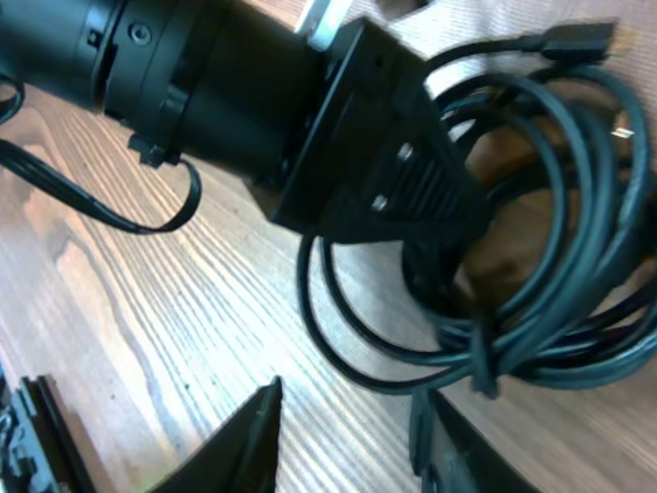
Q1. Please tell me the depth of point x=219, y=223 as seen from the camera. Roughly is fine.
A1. 320 millimetres

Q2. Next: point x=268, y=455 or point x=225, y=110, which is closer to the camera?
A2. point x=268, y=455

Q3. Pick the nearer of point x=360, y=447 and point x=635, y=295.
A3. point x=635, y=295

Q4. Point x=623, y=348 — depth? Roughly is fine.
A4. 142 millimetres

